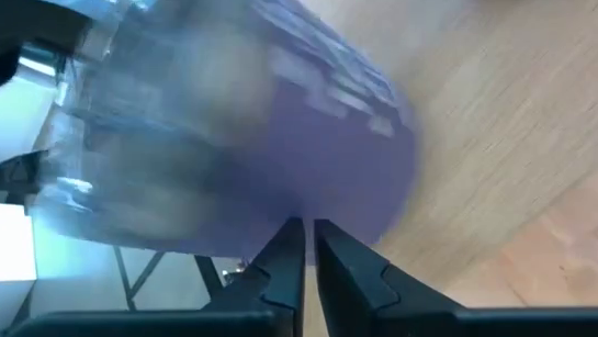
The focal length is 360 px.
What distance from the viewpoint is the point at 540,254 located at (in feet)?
0.800

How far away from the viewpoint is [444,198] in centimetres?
14.9

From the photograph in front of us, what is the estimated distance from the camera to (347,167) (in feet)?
0.395

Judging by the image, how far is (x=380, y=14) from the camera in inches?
7.26

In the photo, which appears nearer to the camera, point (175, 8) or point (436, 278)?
point (175, 8)

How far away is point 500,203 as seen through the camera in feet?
0.445

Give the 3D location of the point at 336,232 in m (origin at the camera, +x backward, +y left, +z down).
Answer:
(-0.094, -0.010, 0.017)

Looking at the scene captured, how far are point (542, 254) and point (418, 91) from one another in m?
0.163

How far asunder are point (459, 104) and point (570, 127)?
0.129 ft

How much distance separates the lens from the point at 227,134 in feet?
0.309

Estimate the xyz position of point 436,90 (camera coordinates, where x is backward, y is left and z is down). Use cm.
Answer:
(-16.0, -6.0, -3.4)

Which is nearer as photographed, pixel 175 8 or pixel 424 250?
pixel 175 8

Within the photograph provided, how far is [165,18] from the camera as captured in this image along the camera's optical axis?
0.086 metres

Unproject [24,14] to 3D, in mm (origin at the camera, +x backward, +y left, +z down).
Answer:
(-125, 100, -56)

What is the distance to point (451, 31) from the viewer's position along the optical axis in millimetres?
160

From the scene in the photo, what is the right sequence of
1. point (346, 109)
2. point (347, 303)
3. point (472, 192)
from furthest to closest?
point (472, 192) → point (346, 109) → point (347, 303)

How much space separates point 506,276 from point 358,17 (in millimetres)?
203

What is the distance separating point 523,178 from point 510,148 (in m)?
0.012

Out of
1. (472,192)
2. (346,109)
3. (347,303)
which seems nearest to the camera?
(347,303)

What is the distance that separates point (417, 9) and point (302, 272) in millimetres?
149

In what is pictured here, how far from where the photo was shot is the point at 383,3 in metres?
0.184

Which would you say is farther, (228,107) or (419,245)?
(419,245)

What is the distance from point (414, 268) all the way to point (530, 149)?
0.064 meters
